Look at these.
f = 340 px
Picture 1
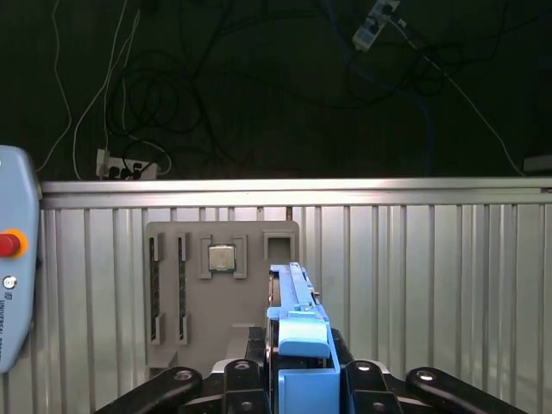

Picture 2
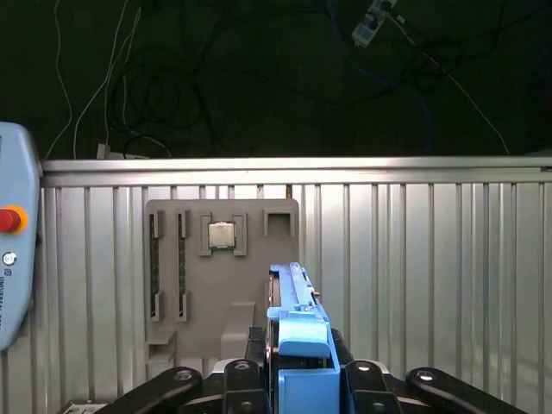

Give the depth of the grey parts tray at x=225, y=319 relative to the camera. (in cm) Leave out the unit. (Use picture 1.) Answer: 46.6
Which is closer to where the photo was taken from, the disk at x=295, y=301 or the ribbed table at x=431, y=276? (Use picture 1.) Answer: disk
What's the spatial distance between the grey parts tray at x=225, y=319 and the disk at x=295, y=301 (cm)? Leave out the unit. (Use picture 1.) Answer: 33.0
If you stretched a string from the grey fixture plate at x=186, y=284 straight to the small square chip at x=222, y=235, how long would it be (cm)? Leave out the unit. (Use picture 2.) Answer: 8.6
